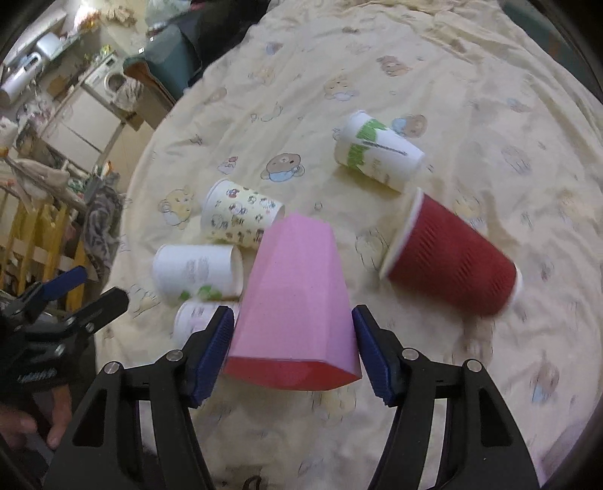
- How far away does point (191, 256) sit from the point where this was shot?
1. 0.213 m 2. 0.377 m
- 1.
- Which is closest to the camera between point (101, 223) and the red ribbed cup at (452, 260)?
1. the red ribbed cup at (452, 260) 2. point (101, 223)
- 1.
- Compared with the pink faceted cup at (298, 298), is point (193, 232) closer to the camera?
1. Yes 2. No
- 2.
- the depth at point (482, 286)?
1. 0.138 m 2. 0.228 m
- 1.
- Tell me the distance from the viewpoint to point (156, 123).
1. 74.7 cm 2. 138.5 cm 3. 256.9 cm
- 1.
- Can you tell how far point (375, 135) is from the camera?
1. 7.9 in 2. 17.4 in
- 1.
